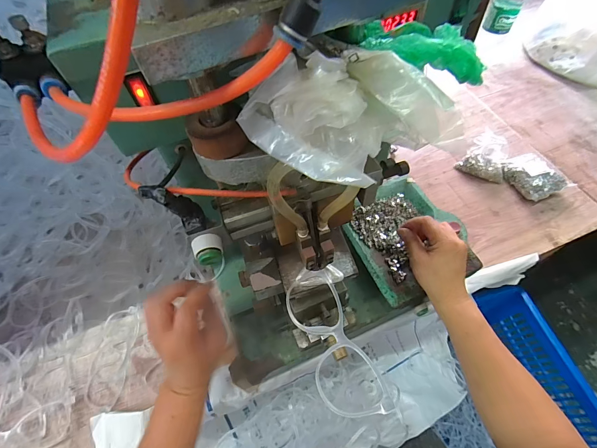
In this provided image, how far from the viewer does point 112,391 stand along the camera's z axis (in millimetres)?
440

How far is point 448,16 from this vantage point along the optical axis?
246 millimetres

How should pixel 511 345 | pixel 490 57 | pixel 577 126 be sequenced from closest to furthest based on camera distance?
pixel 577 126, pixel 490 57, pixel 511 345

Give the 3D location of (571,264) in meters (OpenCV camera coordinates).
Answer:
(1.059, 0.160, 1.175)

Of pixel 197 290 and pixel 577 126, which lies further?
pixel 577 126

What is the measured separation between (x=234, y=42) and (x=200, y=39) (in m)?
0.01

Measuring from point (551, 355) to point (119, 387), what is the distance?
951 millimetres

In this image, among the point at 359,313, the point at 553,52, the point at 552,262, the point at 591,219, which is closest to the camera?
the point at 359,313

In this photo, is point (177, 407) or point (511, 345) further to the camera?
point (511, 345)

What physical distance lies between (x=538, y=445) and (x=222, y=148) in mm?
413

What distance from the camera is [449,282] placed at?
36.6cm

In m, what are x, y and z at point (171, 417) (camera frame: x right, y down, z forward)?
(-0.129, 0.196, 0.314)

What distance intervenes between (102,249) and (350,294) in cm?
41.3

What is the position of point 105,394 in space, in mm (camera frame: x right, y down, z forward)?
(-274, 243, 444)

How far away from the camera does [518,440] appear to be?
1.039ft

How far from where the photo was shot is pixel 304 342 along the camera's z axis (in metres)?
0.40

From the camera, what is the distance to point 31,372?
461 millimetres

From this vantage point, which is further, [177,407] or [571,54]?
[571,54]

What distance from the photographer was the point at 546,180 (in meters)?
0.54

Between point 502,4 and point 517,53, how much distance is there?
0.486 feet

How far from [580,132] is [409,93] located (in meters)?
0.76

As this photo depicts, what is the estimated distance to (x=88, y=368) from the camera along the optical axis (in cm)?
46.0

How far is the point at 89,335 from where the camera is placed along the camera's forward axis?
485mm
